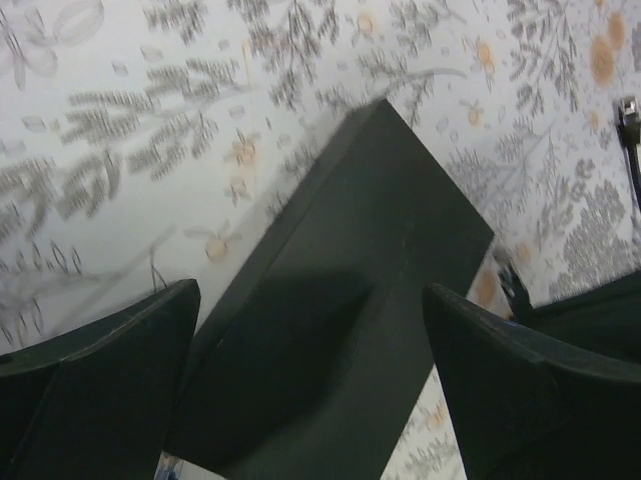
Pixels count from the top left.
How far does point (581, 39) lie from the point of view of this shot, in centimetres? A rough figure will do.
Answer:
About 30 cm from the camera.
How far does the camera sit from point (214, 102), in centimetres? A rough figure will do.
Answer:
It's 16 cm away.
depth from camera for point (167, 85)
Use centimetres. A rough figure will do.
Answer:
Close to 15 cm.
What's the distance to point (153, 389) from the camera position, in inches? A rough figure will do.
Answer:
Close to 4 in.
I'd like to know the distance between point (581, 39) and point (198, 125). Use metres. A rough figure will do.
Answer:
My estimate is 0.32 m.
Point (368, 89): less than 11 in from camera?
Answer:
yes
